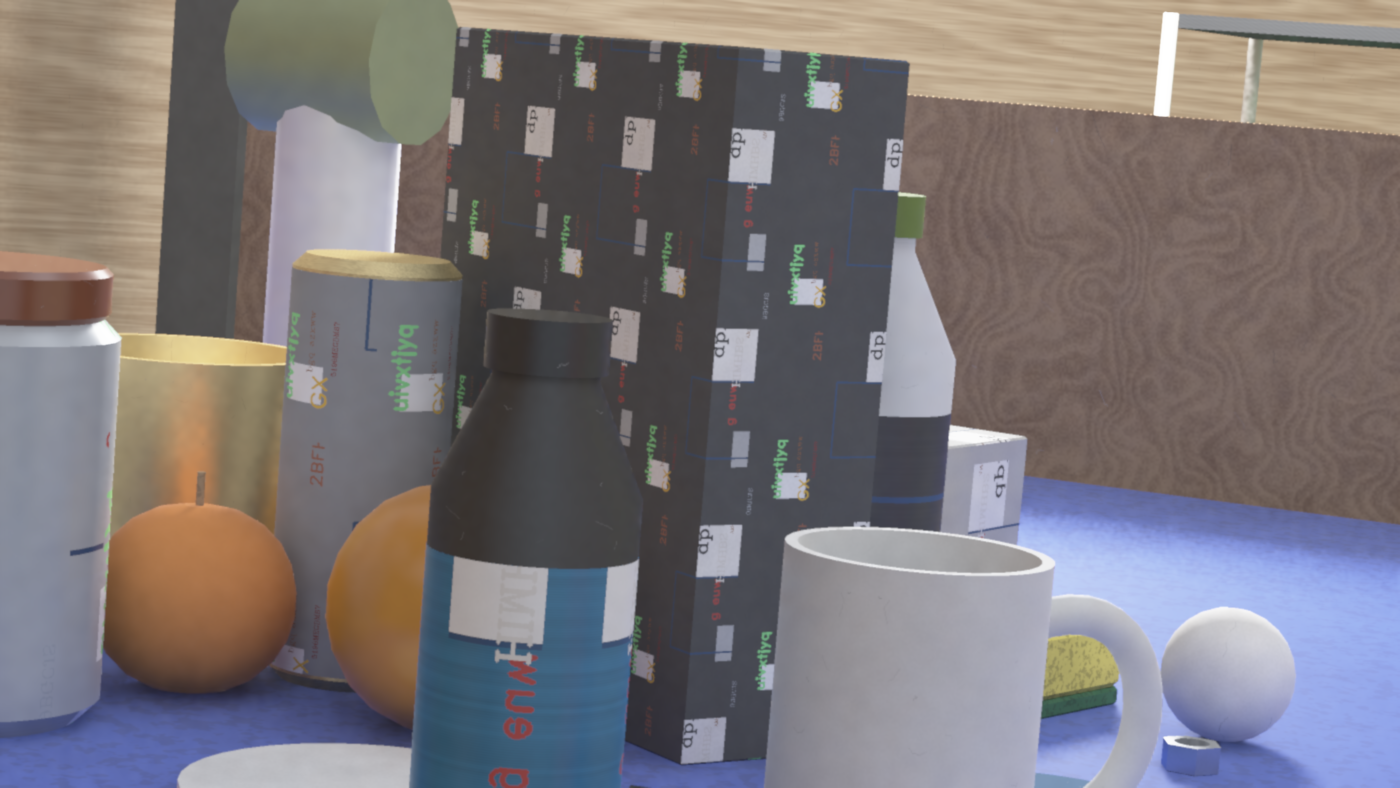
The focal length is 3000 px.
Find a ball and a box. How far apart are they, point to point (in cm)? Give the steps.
Ball: at (1227, 674), depth: about 93.8 cm
Box: at (707, 307), depth: about 85.6 cm
Difference across the image: about 19.8 cm
Depth difference = 93.8 - 85.6 = 8.2 cm
Straight-line distance = sqrt(difference across the image^2 + depth difference^2) = sqrt(19.8^2 + 8.2^2) = 21.4 cm
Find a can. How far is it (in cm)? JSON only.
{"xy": [357, 416], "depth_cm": 91.5}
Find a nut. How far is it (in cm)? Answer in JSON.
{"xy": [1190, 755], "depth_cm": 90.7}
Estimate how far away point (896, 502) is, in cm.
92.4
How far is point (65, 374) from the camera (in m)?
0.826
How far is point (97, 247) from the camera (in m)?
3.751
